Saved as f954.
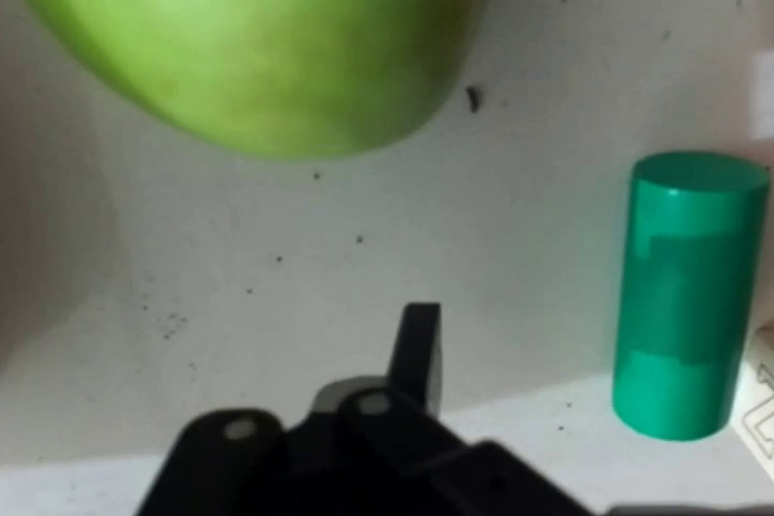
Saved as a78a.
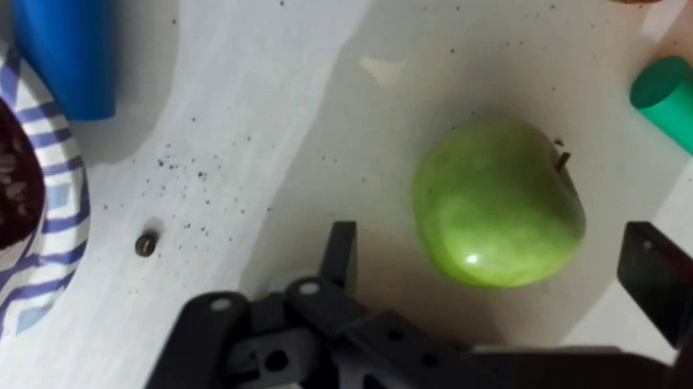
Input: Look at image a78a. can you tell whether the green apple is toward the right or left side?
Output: right
